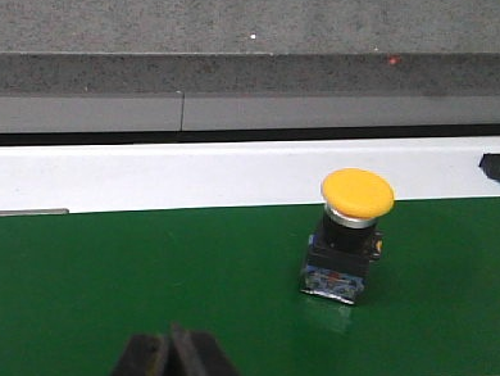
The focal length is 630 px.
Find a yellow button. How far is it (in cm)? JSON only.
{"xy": [357, 193], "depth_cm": 34.0}
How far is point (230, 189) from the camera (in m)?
0.559
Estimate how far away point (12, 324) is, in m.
0.354
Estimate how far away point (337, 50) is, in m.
0.556
